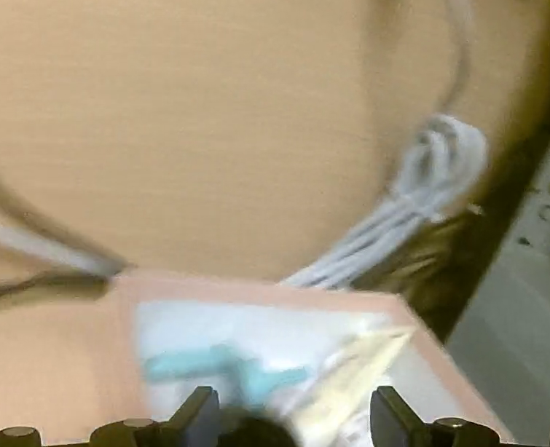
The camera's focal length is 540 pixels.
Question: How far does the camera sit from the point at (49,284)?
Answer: 32.9 cm

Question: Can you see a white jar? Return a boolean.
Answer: false

